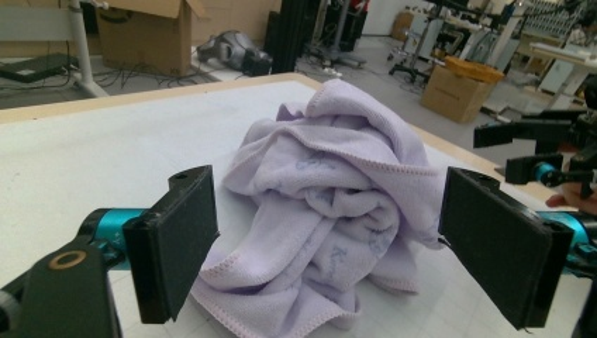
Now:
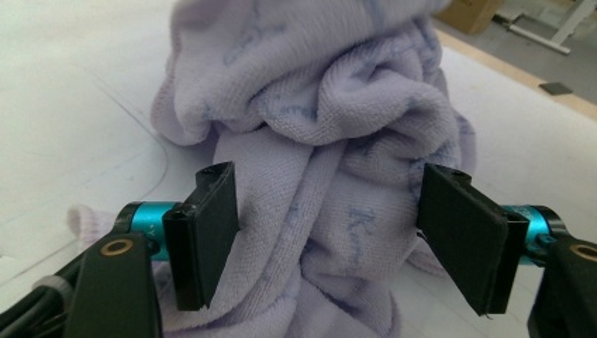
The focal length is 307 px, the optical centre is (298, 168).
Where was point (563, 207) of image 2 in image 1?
hidden
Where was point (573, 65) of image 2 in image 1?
hidden
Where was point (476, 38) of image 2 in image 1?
[467, 127]
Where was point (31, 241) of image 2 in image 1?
hidden
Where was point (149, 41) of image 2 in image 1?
[203, 136]
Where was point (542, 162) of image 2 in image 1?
hidden
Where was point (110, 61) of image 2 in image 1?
[178, 149]
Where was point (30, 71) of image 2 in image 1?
[131, 155]
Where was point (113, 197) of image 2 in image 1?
hidden
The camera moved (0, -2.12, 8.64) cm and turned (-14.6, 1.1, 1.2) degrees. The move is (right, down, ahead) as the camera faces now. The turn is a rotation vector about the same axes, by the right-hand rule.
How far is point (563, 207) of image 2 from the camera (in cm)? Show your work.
In image 1: hidden, so can't triangulate
Estimated depth: about 20.2 cm
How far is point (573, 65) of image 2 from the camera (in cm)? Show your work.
In image 1: hidden, so can't triangulate
Estimated depth: about 237.4 cm
